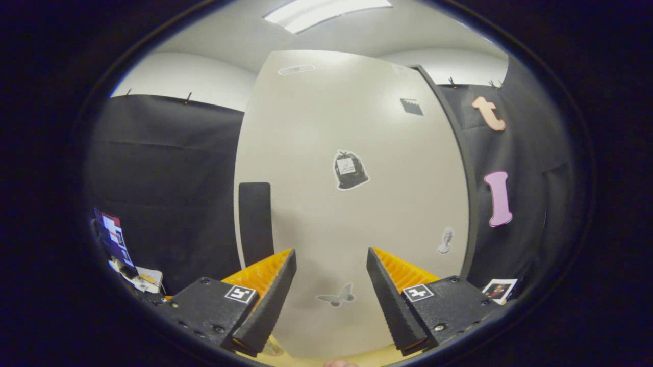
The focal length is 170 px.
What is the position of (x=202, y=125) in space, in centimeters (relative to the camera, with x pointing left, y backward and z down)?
(73.8, -68.1, -41.6)

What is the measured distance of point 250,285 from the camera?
0.270ft

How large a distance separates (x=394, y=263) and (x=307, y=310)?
0.164 metres

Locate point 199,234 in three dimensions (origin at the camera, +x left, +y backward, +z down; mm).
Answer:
(585, -544, 246)

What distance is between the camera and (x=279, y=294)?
89mm

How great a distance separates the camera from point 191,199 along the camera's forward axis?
577 mm

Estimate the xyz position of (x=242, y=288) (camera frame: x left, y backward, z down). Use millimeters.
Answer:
(51, -70, 69)

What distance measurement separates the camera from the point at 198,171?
62.0 cm

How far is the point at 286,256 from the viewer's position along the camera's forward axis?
0.458 feet

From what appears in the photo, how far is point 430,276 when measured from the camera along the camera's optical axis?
8.1 centimetres

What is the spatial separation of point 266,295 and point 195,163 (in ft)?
2.873

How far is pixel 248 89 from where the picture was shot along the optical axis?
1.155m

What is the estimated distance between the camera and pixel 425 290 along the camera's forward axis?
6.4 cm

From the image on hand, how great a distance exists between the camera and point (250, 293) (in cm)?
6.7
